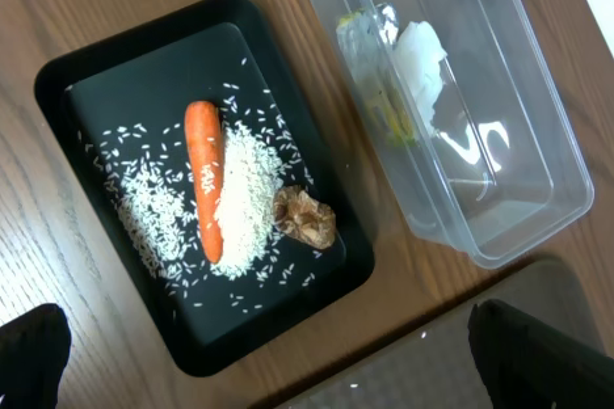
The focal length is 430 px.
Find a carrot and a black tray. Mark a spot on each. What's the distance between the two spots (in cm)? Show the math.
Carrot: pixel (202, 125), depth ≈ 35.3 cm
Black tray: pixel (126, 81), depth ≈ 36.3 cm
Difference across the image ≈ 7.7 cm
Depth difference = 36.3 - 35.3 = 1.0 cm
Total distance = √(difference across the image² + depth difference²) = √(7.7² + 1.0²) = 7.8 cm
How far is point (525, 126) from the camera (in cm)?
38.6
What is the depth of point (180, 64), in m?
0.375
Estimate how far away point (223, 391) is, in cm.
37.4
